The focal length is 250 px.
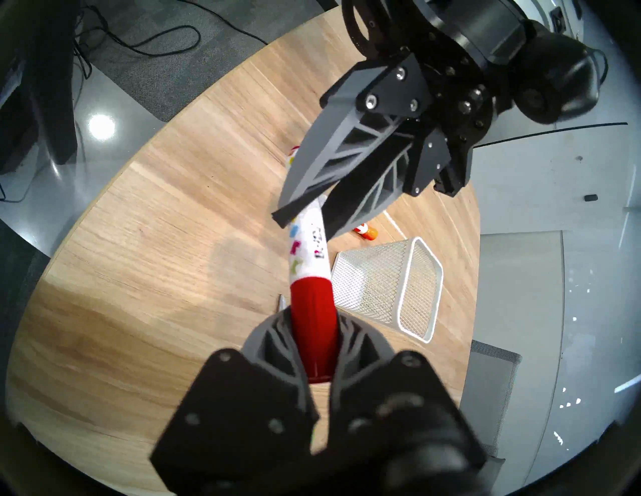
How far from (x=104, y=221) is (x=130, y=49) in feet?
3.41

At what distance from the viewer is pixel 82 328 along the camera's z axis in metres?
0.14

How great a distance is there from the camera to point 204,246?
0.21 metres

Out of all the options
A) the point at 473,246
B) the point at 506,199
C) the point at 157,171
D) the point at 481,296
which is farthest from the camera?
the point at 481,296

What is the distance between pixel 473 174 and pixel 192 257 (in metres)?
2.44

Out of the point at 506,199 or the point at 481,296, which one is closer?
the point at 506,199

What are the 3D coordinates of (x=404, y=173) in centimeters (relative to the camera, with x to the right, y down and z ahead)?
(4.6, -3.6, 12.7)

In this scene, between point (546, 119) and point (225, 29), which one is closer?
point (546, 119)

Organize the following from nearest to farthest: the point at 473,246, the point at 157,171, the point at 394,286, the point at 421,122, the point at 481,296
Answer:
1. the point at 421,122
2. the point at 157,171
3. the point at 394,286
4. the point at 473,246
5. the point at 481,296

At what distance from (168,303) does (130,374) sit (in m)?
0.06

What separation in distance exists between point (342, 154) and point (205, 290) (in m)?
0.17

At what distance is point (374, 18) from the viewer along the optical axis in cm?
9.3

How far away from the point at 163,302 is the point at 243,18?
1.48 meters

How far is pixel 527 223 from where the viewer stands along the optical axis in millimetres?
2197

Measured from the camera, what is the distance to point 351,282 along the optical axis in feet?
0.90

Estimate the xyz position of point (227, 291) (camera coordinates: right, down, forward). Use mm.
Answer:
(-82, 46, 219)

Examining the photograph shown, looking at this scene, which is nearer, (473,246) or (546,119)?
(546,119)

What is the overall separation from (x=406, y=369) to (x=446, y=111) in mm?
119

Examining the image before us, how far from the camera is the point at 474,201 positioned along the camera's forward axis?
0.90 m

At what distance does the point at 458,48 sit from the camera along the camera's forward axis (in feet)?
0.28

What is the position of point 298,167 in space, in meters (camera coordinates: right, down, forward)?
(-0.008, -0.033, 0.106)

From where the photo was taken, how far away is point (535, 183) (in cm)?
180.4

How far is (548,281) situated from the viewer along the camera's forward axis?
2.04m
